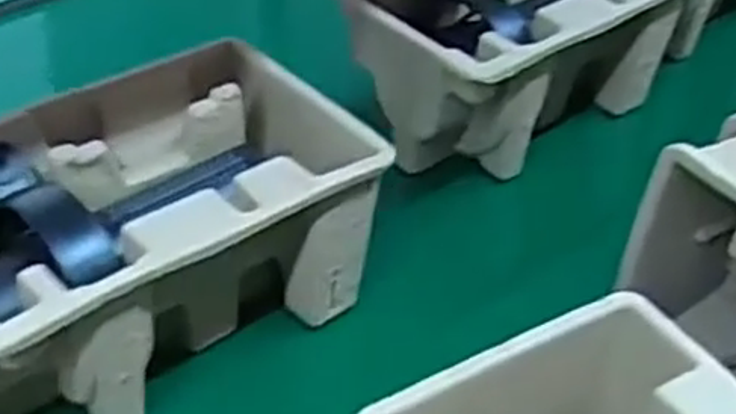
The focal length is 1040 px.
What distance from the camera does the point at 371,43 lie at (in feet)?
2.11

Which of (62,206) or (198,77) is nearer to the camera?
(62,206)

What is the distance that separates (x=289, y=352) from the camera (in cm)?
64.6

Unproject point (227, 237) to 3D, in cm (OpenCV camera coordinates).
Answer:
(-6.3, 1.4, 46.9)

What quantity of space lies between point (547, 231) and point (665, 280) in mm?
184

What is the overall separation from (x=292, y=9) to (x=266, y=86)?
449mm

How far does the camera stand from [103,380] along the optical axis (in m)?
0.47

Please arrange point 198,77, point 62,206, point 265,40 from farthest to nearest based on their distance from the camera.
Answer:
point 265,40 > point 198,77 > point 62,206

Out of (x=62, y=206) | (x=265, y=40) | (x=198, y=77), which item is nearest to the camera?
(x=62, y=206)

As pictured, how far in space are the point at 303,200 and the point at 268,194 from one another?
17mm

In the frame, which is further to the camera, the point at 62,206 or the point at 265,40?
the point at 265,40

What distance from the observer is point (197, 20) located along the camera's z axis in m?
0.96

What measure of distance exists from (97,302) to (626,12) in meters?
0.39

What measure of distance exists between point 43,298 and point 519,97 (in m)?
0.33

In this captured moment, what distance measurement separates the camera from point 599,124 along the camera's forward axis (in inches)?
29.69

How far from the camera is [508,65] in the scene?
589mm

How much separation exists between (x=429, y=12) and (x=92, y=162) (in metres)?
0.26

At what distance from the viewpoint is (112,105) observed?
0.56 meters

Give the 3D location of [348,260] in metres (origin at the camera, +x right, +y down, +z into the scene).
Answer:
(-0.010, 0.029, 0.551)

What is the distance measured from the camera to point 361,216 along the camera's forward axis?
0.54 m

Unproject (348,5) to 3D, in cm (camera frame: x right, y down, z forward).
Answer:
(-1.2, -12.4, 65.0)

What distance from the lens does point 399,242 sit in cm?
68.4
